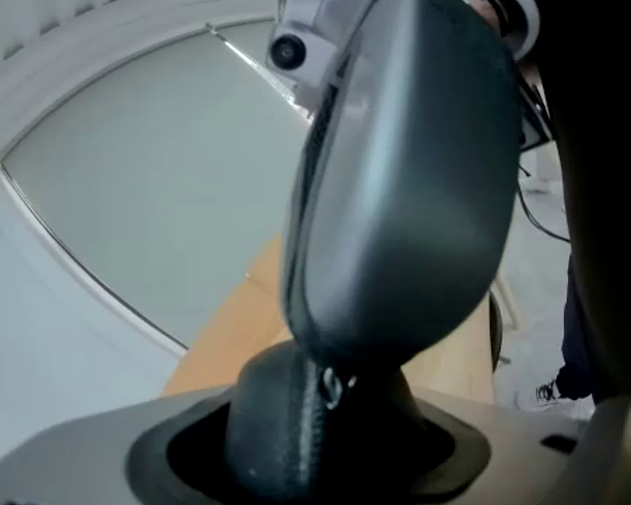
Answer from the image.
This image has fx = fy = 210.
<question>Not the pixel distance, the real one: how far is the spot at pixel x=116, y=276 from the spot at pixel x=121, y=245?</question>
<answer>14.4 centimeters</answer>
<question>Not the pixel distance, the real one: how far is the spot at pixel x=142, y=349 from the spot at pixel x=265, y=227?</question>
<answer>84.2 centimeters</answer>
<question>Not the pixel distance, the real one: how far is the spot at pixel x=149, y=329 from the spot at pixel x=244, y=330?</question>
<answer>44.8 centimeters</answer>
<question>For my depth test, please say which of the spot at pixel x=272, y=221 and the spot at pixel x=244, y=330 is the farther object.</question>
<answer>the spot at pixel x=272, y=221</answer>
